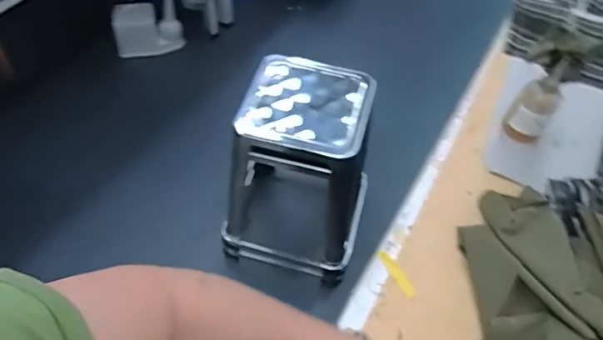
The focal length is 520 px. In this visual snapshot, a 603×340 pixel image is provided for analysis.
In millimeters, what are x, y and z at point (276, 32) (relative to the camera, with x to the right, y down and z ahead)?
(-107, -600, 2263)

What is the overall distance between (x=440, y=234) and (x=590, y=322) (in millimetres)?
213

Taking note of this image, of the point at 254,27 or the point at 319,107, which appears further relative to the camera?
the point at 254,27

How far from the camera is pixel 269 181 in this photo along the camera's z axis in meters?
1.740

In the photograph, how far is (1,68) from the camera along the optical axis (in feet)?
4.493

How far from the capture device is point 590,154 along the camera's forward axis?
86.8 centimetres

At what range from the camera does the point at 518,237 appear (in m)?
0.732

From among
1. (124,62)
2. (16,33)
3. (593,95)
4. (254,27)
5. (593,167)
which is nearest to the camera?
(593,167)

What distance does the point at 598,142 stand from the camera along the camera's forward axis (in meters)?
0.881

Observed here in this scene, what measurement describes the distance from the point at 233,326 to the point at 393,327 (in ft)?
1.140

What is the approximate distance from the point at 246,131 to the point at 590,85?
0.693m

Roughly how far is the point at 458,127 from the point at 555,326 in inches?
13.92

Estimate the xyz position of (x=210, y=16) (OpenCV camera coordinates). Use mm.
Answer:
(-343, -577, 1953)

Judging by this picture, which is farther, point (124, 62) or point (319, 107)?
point (124, 62)

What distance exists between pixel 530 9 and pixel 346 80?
1.397 feet

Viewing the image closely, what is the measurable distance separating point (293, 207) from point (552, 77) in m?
1.044

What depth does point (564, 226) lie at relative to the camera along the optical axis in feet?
2.392

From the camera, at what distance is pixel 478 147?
86.3cm

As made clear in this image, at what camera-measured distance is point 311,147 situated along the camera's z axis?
1.150 m

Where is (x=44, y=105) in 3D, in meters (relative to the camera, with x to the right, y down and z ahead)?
(-0.853, -0.214, 1.726)

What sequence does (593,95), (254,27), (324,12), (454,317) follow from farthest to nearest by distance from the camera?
(324,12), (254,27), (593,95), (454,317)

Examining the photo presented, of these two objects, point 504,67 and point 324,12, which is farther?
point 324,12

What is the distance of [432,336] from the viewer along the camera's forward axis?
0.658 m
